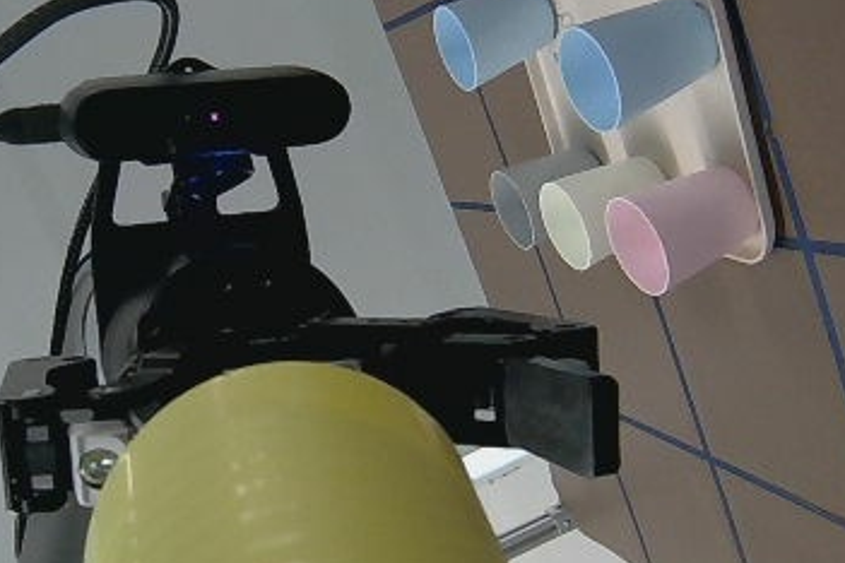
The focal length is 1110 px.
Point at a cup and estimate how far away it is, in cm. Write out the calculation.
Position in the image: (629, 58)
Edges: (567, 85), (717, 40)
Span in pixels = sqrt((717 - 567)**2 + (85 - 40)**2) = 157 px
Actual span ~ 10.2 cm
Distance = focal length * actual span / span in pixels = 1110 * 10.2 / 157 = 72.1 cm
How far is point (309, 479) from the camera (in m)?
0.153
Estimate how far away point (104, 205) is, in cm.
36.6
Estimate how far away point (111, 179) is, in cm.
36.7
